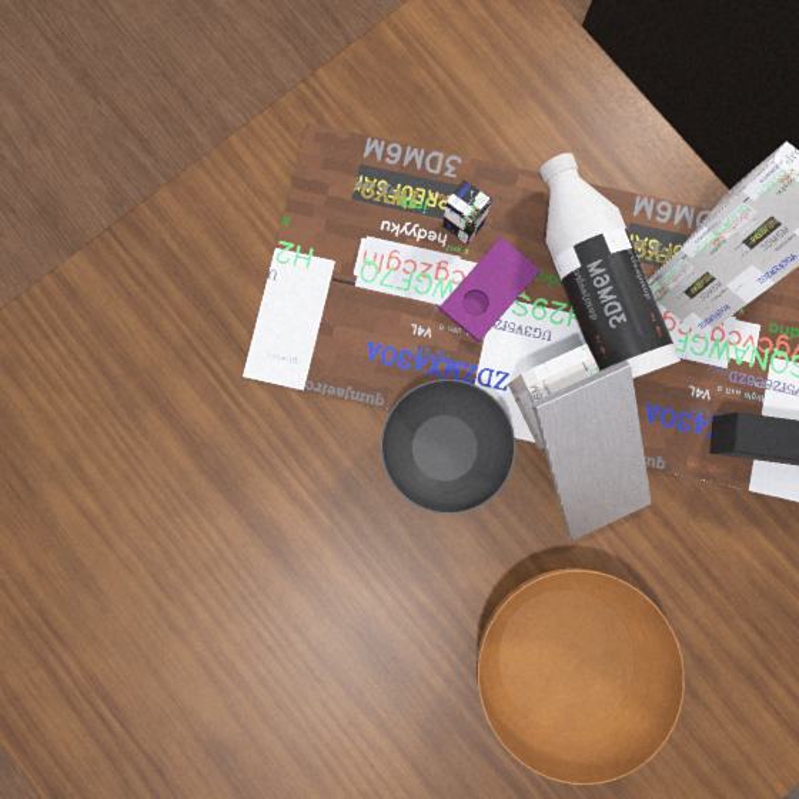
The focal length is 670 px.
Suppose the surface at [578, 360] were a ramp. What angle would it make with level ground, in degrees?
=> 0°
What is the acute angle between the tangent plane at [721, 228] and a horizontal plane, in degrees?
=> 65°
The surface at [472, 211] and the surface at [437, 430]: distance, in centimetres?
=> 18.6 cm
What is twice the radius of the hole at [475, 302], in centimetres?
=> 2.3 cm
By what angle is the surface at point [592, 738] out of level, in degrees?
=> 45°
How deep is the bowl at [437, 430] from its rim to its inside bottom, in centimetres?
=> 3.9 cm
